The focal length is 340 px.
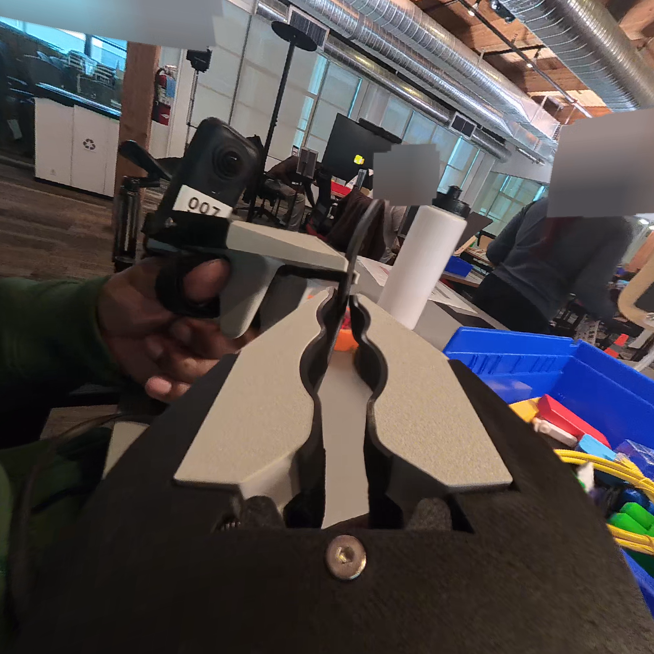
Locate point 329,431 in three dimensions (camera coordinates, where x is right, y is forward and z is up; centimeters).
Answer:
(0.4, 27.6, -8.6)

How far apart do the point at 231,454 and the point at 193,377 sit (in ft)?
0.48

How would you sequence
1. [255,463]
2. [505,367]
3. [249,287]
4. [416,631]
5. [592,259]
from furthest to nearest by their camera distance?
[592,259]
[505,367]
[249,287]
[255,463]
[416,631]

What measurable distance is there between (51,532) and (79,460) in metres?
0.05

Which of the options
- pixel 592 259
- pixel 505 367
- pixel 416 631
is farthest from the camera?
pixel 592 259

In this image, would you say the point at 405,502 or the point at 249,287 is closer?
the point at 405,502

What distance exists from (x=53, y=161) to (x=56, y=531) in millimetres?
4162

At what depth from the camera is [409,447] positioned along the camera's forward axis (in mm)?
70

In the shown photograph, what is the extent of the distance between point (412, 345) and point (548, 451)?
43 millimetres

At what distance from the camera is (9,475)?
0.23 meters

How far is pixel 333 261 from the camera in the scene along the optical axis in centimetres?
15.4

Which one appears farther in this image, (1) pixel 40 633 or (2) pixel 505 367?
(2) pixel 505 367

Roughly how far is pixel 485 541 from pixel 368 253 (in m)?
2.51

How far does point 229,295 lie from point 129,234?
0.44 meters

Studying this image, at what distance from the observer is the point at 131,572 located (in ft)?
0.18

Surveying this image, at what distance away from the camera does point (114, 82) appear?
381.5 cm

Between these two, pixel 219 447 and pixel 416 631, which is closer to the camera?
pixel 416 631

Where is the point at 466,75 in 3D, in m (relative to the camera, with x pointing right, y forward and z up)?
(2.005, 4.667, 3.561)

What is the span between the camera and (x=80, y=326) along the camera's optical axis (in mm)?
247

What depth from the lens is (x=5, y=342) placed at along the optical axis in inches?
9.77

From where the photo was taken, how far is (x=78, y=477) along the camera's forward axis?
21.1 cm

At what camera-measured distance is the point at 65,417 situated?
98.4cm

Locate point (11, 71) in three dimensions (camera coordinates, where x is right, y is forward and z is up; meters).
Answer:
(-3.004, 3.438, 2.453)
